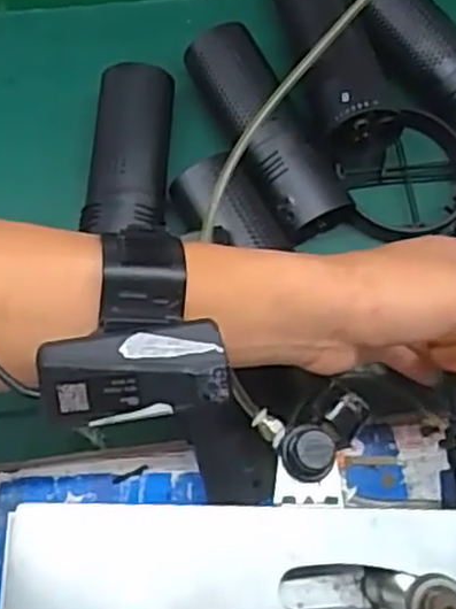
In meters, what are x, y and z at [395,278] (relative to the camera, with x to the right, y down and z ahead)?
(0.073, -0.013, 0.344)

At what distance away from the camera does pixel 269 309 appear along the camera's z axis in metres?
0.33

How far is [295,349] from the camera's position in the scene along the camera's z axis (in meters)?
0.35

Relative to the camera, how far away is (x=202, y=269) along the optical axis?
0.33 m

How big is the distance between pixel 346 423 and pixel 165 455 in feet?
0.48

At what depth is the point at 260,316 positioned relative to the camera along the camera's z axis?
1.097 feet

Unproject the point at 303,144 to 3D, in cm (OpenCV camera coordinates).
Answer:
(5.3, -11.2, 53.4)

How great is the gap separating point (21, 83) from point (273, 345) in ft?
1.15

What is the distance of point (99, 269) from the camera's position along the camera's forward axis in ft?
1.05

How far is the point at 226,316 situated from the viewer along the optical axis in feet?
1.08

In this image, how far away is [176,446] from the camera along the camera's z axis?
0.53 m

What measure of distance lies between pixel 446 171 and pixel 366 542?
30.1 cm

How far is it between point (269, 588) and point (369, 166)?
0.30 meters

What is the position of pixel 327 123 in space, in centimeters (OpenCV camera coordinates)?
(6.8, -12.4, 52.2)

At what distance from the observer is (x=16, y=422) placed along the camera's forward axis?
1.710ft

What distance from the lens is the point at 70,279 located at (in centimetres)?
31.6

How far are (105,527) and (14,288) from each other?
0.13 m

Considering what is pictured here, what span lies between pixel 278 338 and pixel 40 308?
102mm
